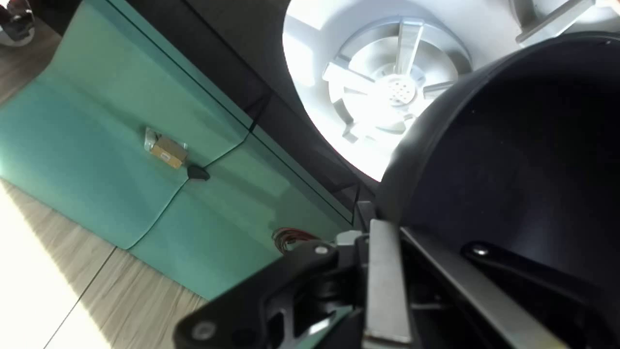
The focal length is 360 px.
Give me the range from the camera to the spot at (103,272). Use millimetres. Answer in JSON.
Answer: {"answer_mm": 1624}
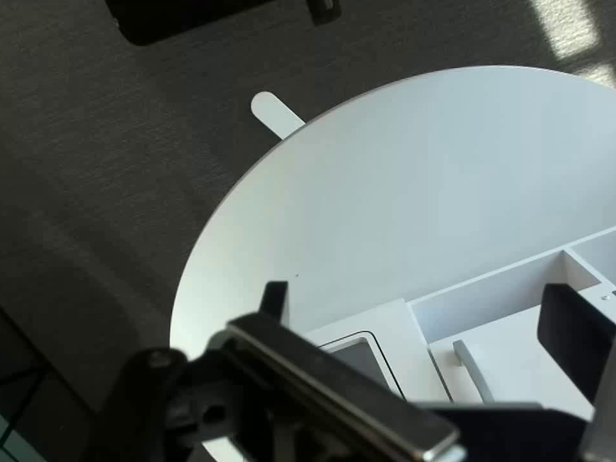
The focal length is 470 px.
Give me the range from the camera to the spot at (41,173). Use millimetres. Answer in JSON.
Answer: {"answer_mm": 1419}
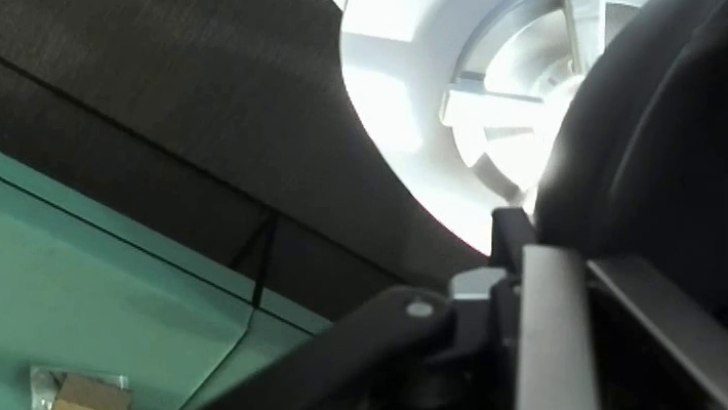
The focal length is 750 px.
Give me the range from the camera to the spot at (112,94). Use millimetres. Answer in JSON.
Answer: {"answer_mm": 1732}
